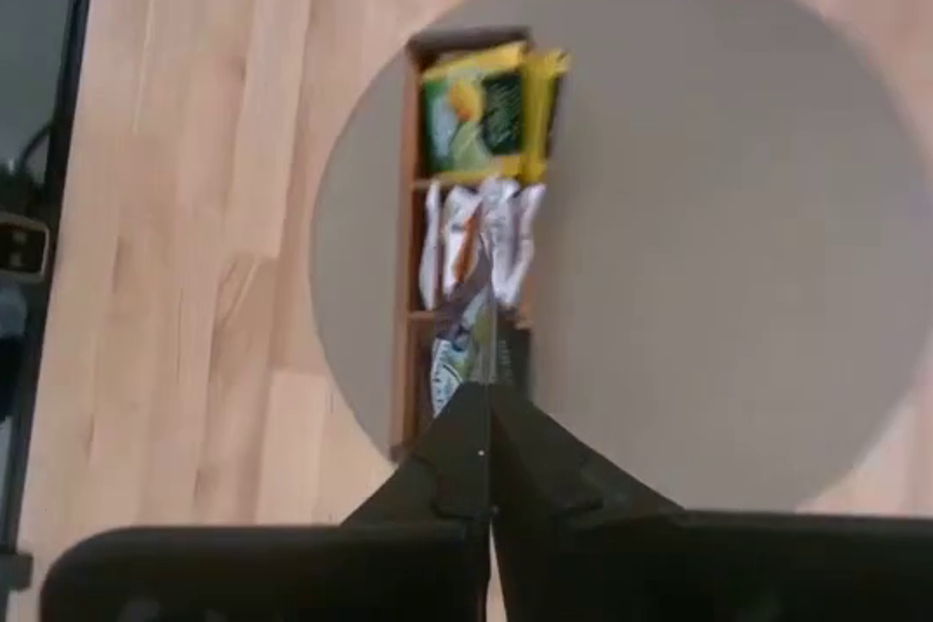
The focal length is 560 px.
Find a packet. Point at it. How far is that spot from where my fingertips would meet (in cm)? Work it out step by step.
Where the fingertips would meet: at (485, 408), depth ~ 10.9 cm
Packet: at (473, 84), depth ~ 30.7 cm
Ahead = object depth - fingertip depth = 30.7 - 10.9 = 19.8 cm
Right of the fingertips ~ 1.3 cm
Down from the fingertips ~ -14.3 cm
Total distance = sqrt(ahead**2 + right**2 + down**2) = sqrt(19.8**2 + 1.3**2 + (-14.3)**2) = 24.5 cm
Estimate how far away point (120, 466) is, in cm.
41.6
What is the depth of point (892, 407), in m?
0.31
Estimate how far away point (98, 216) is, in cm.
43.7
